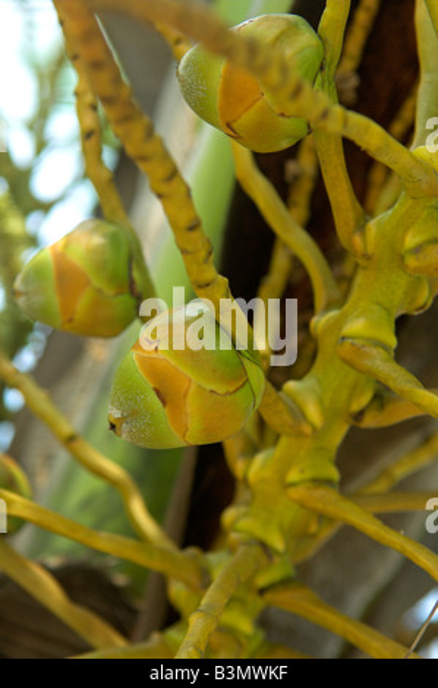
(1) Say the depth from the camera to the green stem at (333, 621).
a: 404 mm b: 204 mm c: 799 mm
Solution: a
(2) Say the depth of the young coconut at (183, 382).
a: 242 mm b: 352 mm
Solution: b
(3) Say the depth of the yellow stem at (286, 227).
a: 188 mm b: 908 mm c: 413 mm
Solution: c
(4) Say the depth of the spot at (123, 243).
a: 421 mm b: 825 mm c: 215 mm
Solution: a
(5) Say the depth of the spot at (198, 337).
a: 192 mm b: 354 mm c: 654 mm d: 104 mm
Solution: b
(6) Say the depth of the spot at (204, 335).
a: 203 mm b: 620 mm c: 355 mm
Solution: c
